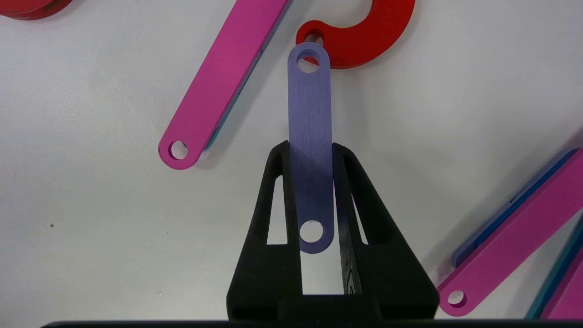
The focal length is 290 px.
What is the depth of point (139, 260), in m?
0.162
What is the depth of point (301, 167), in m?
0.120
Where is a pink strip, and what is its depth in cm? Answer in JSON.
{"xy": [253, 16], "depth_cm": 13.6}
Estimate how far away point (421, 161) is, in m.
0.153
